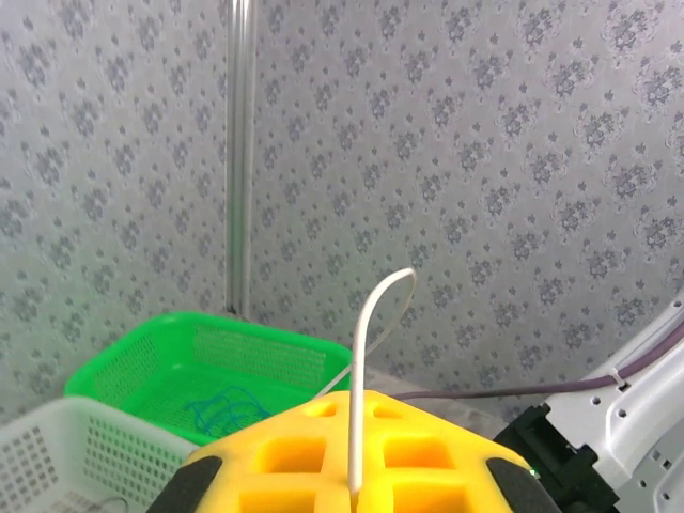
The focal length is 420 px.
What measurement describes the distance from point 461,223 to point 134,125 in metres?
0.57

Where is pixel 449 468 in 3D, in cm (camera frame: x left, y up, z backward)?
(-1.5, -3.2, -6.2)

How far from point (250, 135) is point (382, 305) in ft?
1.46

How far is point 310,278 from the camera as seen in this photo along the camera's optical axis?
91.6 centimetres

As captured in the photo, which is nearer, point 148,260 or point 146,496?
point 146,496

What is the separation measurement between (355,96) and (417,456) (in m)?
0.76

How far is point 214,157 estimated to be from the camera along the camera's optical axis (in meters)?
0.85

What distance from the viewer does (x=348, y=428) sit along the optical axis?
0.07m

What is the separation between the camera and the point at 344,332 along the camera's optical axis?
3.000ft

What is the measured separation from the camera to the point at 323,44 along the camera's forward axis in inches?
29.83

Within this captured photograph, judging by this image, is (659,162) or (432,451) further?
(659,162)

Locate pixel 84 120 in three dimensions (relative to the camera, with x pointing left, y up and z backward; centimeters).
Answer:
(38.4, 20.0, -60.7)

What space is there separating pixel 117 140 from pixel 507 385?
2.597ft

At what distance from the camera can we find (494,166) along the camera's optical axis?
683 mm

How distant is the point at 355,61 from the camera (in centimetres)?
74.0

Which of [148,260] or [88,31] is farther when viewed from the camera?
[148,260]

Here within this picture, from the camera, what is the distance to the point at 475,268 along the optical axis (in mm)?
743
